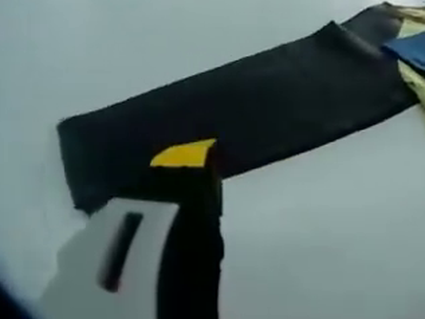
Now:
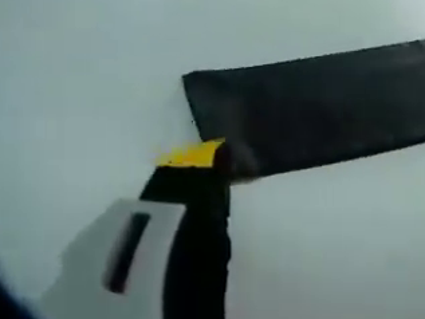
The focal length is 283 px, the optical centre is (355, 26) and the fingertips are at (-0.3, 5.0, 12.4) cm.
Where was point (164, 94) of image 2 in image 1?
[44, 147]
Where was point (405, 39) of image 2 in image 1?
[282, 41]
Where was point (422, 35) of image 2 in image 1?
[299, 34]
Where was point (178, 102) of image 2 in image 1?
[54, 153]
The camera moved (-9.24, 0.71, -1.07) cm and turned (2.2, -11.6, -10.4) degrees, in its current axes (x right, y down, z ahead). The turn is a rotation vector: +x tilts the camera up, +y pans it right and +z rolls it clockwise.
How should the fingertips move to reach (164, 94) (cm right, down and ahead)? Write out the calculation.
In image 1: (44, 147)
Lens distortion: too large to triangulate
Depth ≈ 15.6 cm
Right of the camera ≈ -12.9 cm
Down from the camera ≈ 4.6 cm
Offset = (right, down, depth) − fingertips = (-12.9, 4.6, 15.6) − (-0.3, 5.0, 12.4) = (-12.6, -0.4, 3.2) cm
Between the fingers? no
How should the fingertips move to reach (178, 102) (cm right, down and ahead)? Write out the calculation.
In image 1: (54, 153)
Lens distortion: too large to triangulate
Depth ≈ 15.6 cm
Right of the camera ≈ -11.6 cm
Down from the camera ≈ 5.0 cm
Offset = (right, down, depth) − fingertips = (-11.6, 5.0, 15.6) − (-0.3, 5.0, 12.4) = (-11.3, 0.0, 3.2) cm
Between the fingers? no
